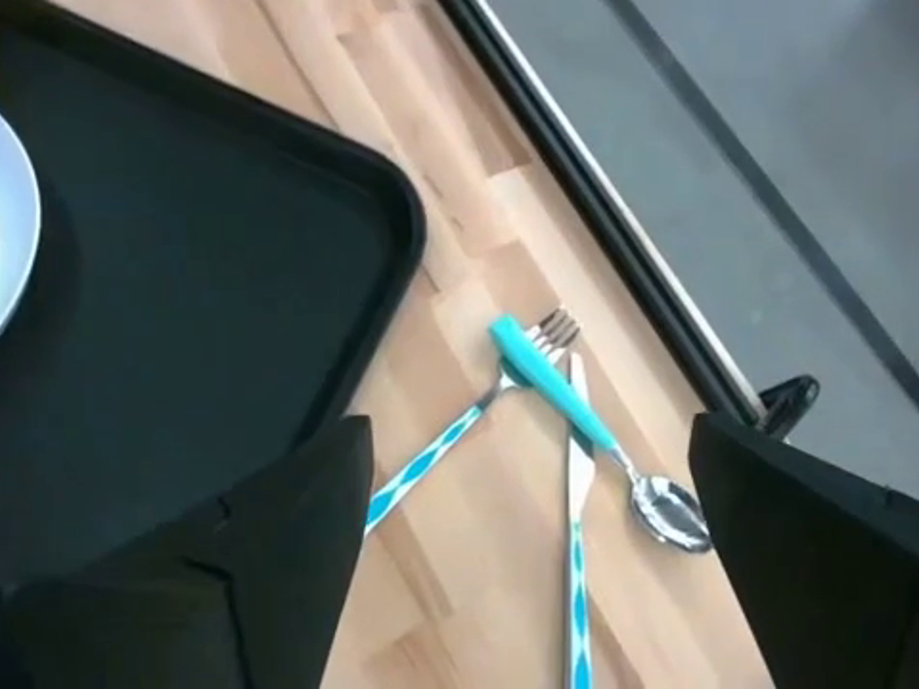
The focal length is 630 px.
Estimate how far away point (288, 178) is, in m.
0.432
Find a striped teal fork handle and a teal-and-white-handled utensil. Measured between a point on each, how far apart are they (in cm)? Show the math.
Striped teal fork handle: at (387, 496), depth ≈ 36.5 cm
Teal-and-white-handled utensil: at (665, 506), depth ≈ 38.8 cm
Offset in the image plane ≈ 17.0 cm
Depth offset = 38.8 − 36.5 = 2.3 cm
Straight-line distance = √(offset in the image plane² + depth offset²) = √(17.0² + 2.3²) = 17.2 cm
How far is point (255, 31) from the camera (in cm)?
47.6
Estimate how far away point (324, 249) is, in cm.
41.9
